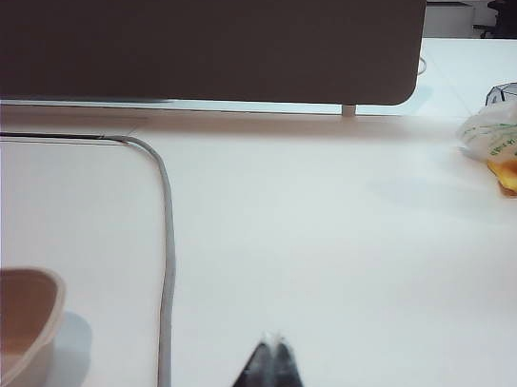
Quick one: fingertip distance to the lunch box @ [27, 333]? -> 27.4 centimeters
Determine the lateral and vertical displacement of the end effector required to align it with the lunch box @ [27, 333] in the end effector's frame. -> 18.4 centimeters left, 15.7 centimeters down
